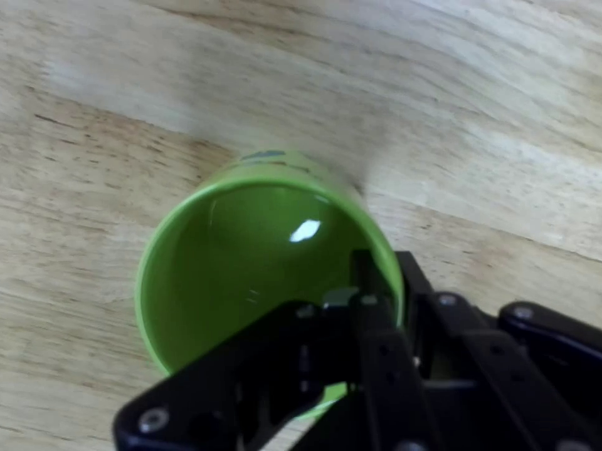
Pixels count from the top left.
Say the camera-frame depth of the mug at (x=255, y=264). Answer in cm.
About 22.9 cm from the camera.

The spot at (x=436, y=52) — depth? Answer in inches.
Somewhere near 8.3 in.

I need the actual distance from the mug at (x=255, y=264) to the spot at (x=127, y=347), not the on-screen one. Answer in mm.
It comes to 97 mm.

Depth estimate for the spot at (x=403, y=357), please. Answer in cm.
9.6 cm, roughly.

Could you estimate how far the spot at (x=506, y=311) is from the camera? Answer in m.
It's about 0.123 m away.

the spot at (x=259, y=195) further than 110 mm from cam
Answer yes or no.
yes

